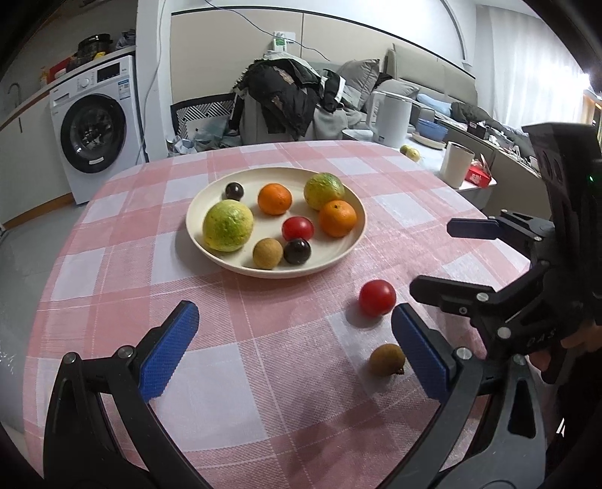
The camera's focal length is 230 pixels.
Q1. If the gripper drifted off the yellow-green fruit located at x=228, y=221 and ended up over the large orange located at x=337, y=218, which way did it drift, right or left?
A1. Right

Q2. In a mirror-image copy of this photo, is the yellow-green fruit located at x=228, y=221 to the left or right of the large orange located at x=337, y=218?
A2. Right

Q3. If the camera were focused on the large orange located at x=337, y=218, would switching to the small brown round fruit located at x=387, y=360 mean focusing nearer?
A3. Yes

